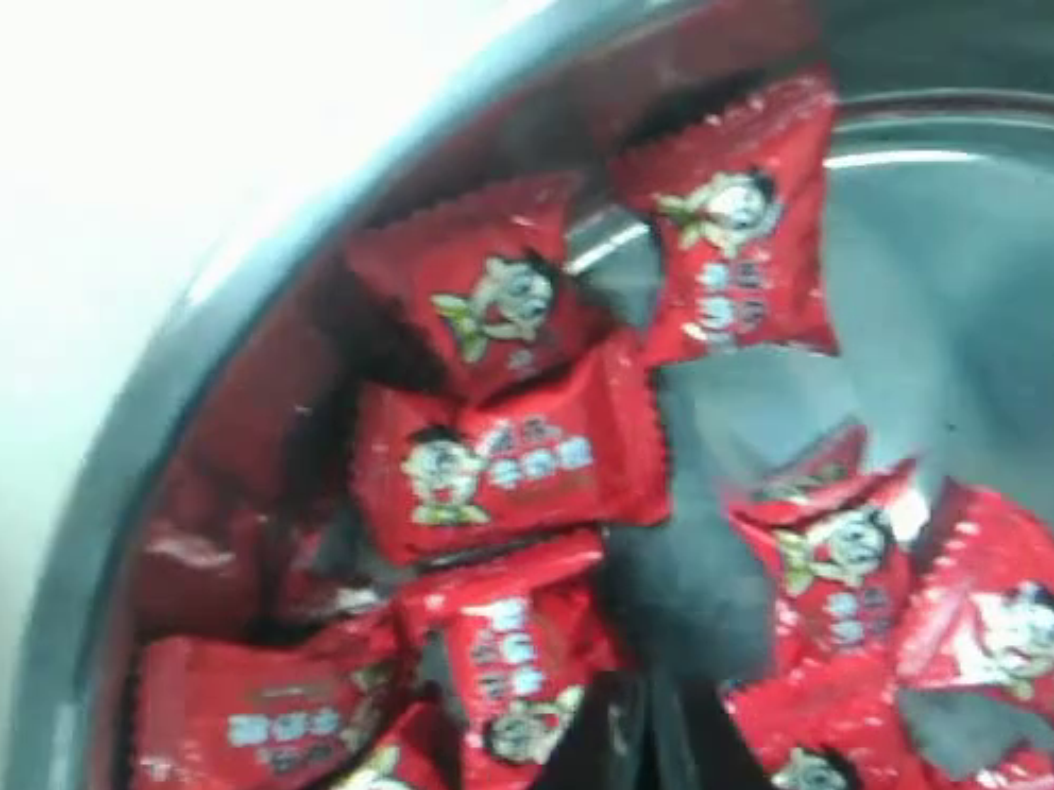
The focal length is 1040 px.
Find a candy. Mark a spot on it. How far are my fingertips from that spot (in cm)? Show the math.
Where the fingertips would meet: at (653, 743), depth ≈ 12.0 cm
Candy: at (729, 192), depth ≈ 13.5 cm
Forward = object depth - fingertip depth = 13.5 - 12.0 = 1.5 cm
Right of the fingertips ≈ 1.0 cm
Down from the fingertips ≈ -6.7 cm
Total distance = √(forward² + right² + down²) = √(1.5² + 1.0² + (-6.7)²) = 6.9 cm
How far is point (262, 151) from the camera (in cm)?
15.3
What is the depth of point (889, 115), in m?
0.146
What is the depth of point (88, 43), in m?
0.151
